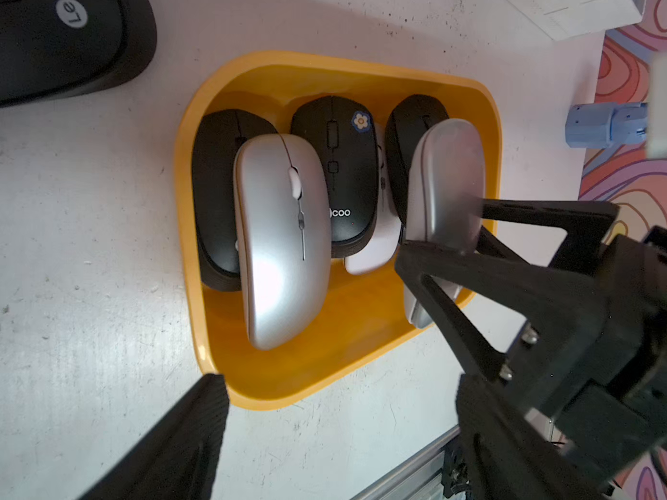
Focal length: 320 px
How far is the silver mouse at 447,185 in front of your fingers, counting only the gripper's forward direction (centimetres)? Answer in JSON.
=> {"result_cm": 9.5}
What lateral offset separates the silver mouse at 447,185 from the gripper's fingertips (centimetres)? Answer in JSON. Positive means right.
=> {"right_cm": 5.7}
